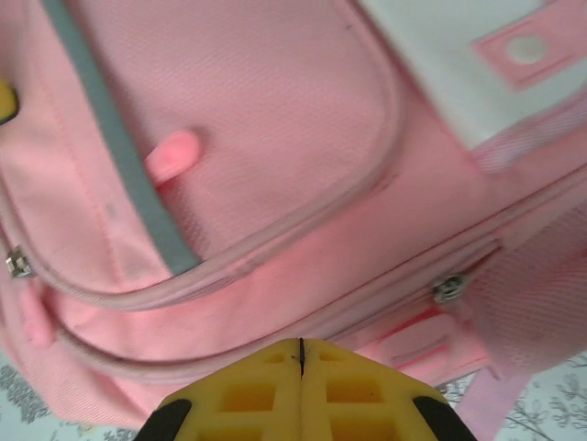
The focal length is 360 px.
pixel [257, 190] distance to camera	12.1 cm
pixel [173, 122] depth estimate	13.1 cm
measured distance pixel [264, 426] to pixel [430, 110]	10.7 cm
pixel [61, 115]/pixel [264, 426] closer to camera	Pixel [264, 426]
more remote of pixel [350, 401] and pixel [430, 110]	Pixel [430, 110]
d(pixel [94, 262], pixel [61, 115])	6.2 cm
